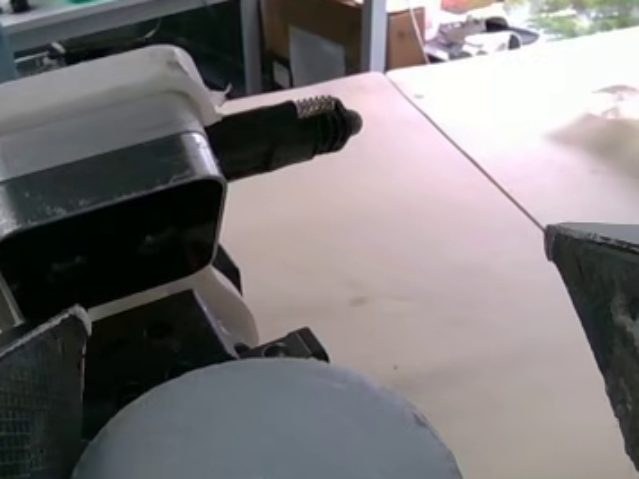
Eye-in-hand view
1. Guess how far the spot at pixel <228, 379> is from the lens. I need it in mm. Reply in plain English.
The range from the camera to the spot at pixel <228, 379> is 90mm.
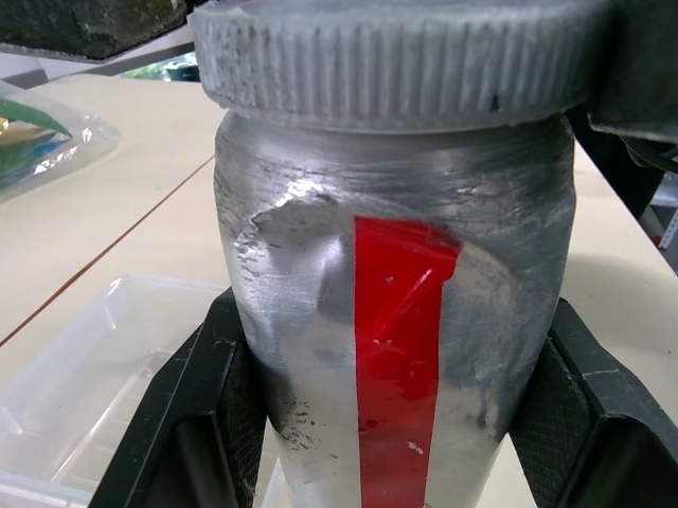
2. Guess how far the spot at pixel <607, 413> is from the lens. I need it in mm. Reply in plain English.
The range from the camera to the spot at pixel <607, 413> is 55mm.
